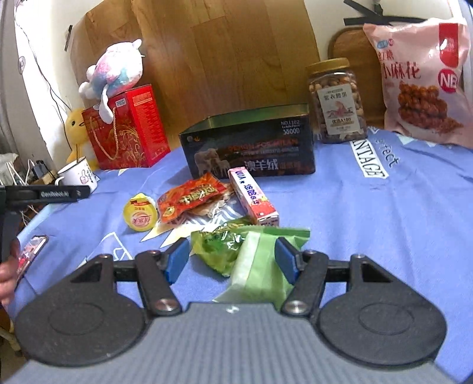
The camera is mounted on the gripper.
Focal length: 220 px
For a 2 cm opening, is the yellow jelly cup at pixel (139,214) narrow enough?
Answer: Nope.
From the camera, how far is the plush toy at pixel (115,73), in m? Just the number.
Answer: 0.399
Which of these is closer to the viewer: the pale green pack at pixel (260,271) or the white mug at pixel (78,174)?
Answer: pale green pack
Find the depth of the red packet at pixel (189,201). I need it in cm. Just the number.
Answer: 28.1
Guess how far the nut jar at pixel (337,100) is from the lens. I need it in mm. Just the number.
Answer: 334
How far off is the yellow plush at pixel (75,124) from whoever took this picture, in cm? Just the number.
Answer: 52.1
